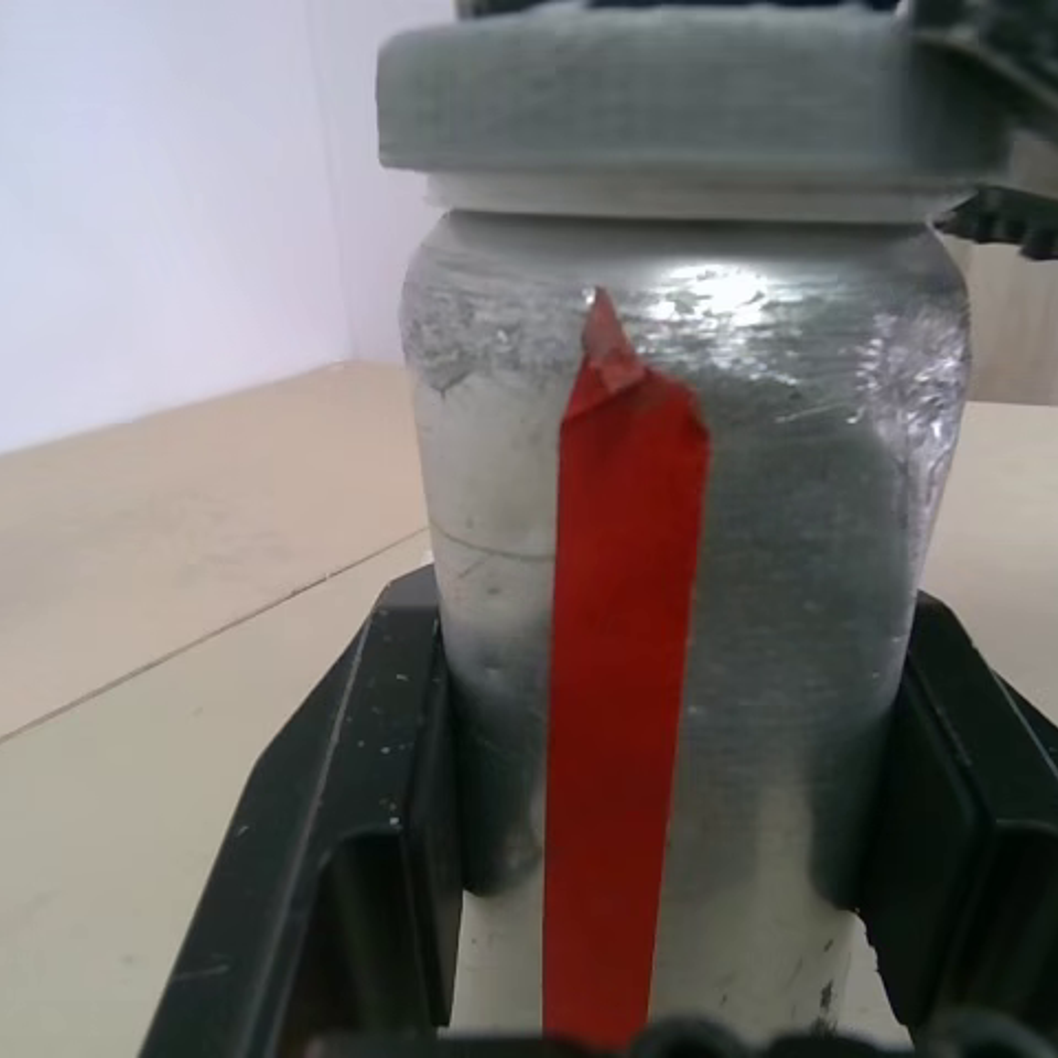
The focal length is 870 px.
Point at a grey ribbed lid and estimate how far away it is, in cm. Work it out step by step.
Position in the image: (763, 93)
Edge pixels: (378, 95), (981, 95)
Span in pixels = 981 - 378 = 603 px
Actual span ~ 4.0 cm
Distance = focal length * actual span / span in pixels = 870 * 4.0 / 603 = 5.8 cm
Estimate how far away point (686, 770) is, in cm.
6.5
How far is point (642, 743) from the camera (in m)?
0.063
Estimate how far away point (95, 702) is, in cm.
29.1
